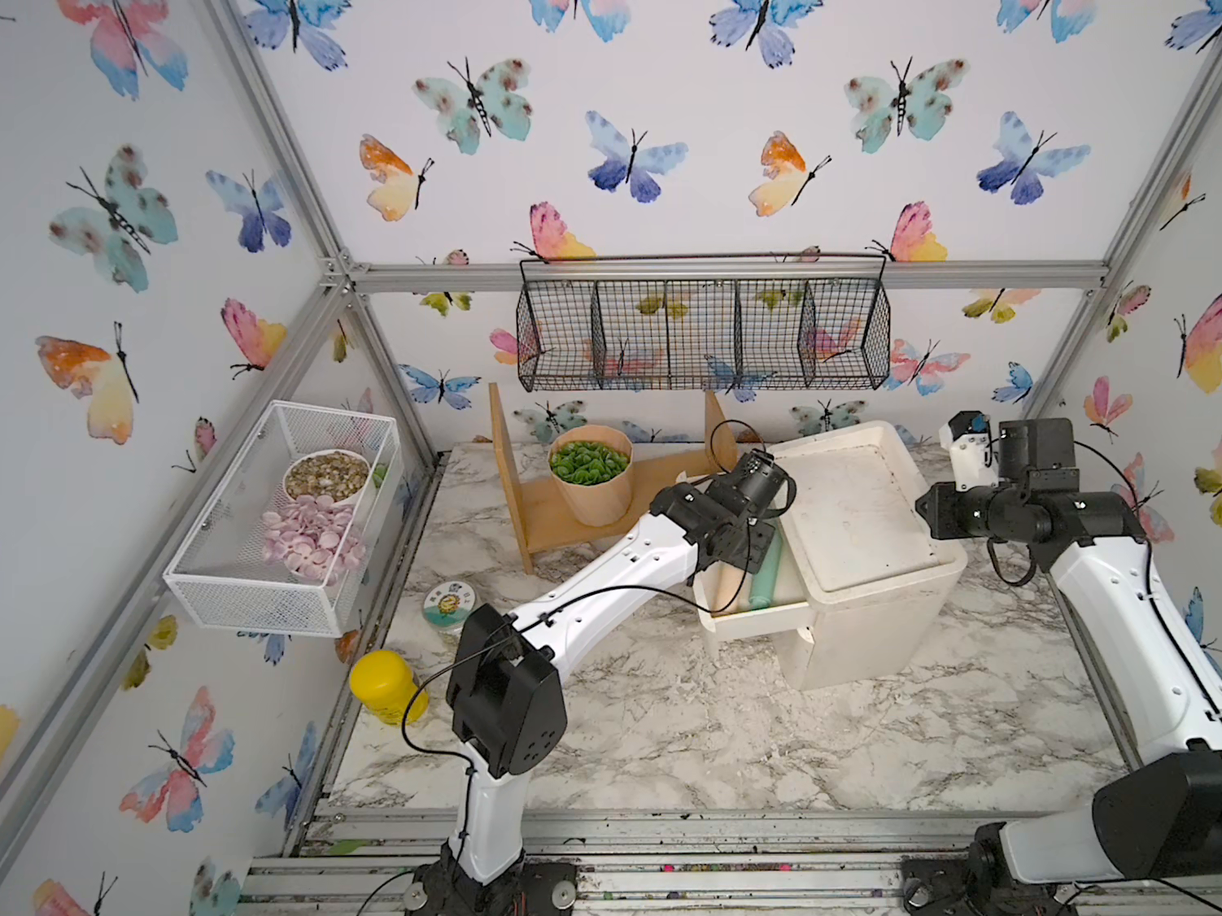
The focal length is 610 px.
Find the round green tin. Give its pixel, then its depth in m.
(448, 604), 0.921 m
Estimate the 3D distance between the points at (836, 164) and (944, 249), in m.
0.23
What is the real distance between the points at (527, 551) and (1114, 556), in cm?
79.2
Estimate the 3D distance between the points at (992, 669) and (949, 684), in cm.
7.5
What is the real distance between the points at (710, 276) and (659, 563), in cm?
56.5
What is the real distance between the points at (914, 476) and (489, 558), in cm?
71.5
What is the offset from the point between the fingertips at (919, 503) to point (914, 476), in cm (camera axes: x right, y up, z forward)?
-0.2, 3.6, 1.6
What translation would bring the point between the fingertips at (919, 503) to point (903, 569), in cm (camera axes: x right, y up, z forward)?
-3.9, -8.3, -5.0
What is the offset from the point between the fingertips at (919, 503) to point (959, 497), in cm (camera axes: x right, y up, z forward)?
0.5, 0.4, -10.9
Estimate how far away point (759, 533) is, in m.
0.77
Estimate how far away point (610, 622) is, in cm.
54.0
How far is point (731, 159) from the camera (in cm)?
85.5
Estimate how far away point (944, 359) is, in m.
1.11
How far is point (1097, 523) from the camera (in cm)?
53.1
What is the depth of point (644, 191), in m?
0.89
